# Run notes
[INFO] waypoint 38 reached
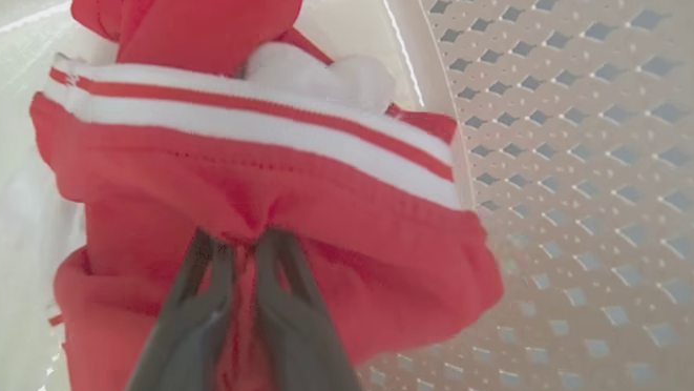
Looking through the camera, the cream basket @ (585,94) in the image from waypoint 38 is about 189 millimetres away.
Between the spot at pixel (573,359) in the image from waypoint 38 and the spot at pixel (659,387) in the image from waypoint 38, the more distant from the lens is the spot at pixel (573,359) in the image from waypoint 38.
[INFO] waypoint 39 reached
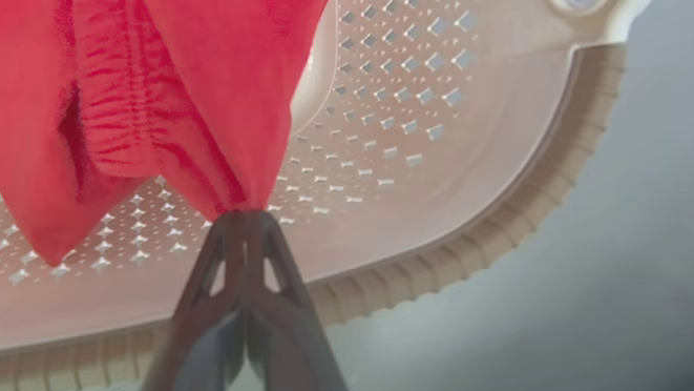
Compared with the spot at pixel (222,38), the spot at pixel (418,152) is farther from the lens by 71 millimetres.
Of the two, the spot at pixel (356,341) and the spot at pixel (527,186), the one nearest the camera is the spot at pixel (527,186).
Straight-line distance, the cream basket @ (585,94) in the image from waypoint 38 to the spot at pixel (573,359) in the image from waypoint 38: 90 millimetres.
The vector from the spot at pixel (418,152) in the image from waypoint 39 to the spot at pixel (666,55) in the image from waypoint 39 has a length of 243 millimetres.
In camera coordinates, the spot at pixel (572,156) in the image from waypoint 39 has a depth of 162 millimetres.
